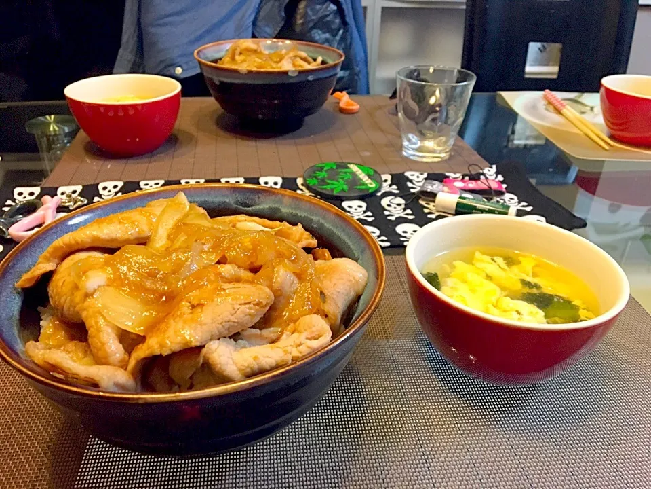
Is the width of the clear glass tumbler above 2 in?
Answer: Yes
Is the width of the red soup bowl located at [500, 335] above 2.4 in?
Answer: Yes
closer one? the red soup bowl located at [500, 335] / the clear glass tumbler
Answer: The red soup bowl
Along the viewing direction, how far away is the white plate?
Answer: About 33.2 in
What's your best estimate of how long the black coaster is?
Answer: About 2.8 in
